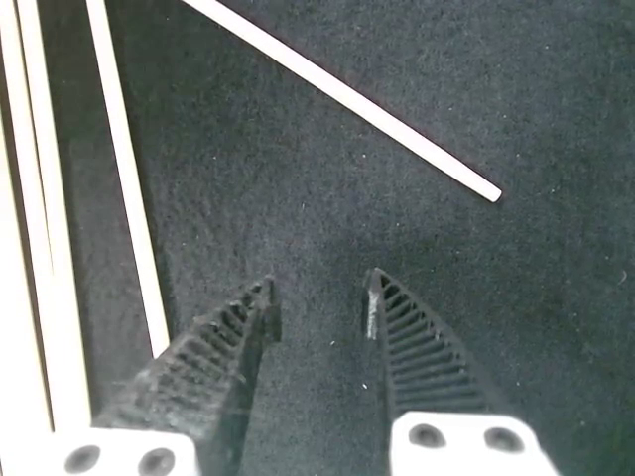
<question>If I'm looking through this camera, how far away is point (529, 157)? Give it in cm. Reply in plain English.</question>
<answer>Along the camera's viewing axis, point (529, 157) is 15.9 cm out.</answer>
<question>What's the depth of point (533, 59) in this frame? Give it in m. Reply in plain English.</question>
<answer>Point (533, 59) lies at roughly 0.159 m from the camera.</answer>
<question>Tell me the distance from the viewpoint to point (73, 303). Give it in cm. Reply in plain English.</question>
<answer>From the lens, point (73, 303) is about 16.0 cm away.</answer>
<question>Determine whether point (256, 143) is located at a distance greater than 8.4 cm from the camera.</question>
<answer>yes</answer>
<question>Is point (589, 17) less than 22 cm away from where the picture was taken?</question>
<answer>yes</answer>
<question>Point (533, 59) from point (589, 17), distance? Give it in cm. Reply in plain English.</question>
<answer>The distance of point (533, 59) from point (589, 17) is about 2.6 cm.</answer>
